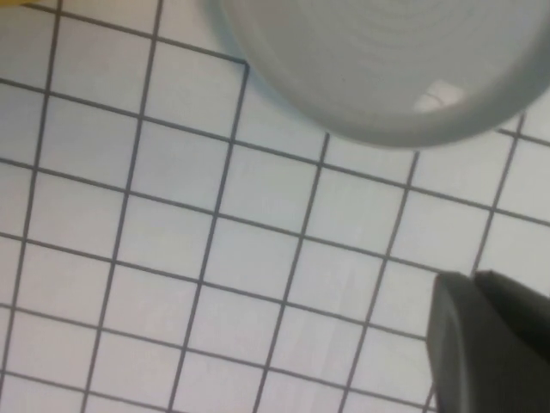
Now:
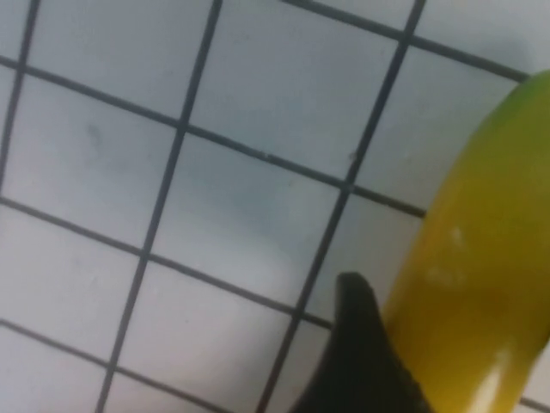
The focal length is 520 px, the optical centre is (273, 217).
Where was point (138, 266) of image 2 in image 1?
out of view
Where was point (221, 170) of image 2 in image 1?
out of view
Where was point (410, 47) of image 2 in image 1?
out of view
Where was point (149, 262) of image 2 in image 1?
out of view
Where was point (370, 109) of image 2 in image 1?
out of view
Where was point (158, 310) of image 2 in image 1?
out of view
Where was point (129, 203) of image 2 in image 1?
out of view
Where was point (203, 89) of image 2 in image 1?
out of view
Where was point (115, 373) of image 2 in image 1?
out of view
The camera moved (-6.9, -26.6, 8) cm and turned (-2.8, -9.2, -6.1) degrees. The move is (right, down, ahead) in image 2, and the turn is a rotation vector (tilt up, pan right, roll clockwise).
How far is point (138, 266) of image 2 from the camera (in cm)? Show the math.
In image 1: out of view, so can't triangulate
Depth ≈ 15.6 cm
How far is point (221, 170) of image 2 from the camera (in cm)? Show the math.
In image 1: out of view, so can't triangulate
Depth ≈ 14.6 cm
